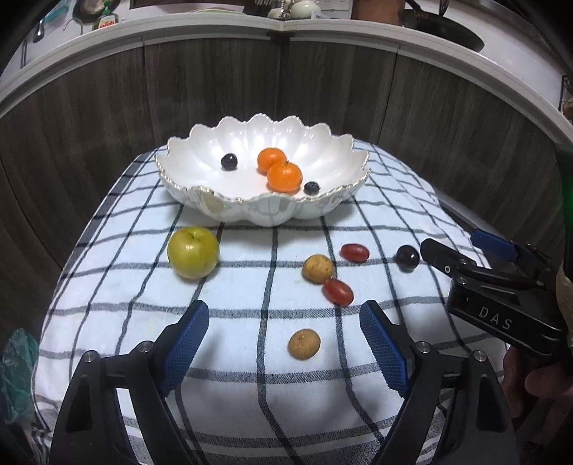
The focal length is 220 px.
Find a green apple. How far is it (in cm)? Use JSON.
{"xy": [193, 252], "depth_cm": 16.9}
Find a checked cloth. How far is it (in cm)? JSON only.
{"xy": [250, 393], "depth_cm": 12.7}
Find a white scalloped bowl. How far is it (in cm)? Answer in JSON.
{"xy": [201, 204], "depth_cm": 19.0}
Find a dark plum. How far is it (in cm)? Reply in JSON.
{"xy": [407, 258], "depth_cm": 20.5}
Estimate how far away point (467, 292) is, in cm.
7.9
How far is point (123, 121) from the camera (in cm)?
34.4
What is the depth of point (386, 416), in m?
0.111
